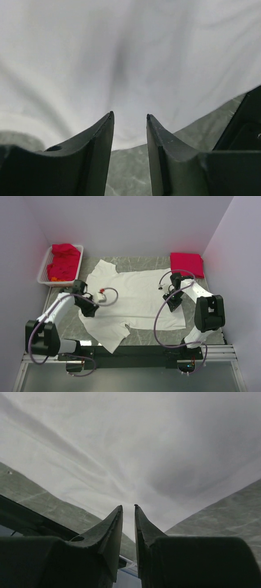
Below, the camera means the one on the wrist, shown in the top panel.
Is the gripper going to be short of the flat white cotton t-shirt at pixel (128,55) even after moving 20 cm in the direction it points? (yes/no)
No.
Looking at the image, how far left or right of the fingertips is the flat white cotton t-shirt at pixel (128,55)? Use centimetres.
left 0.4
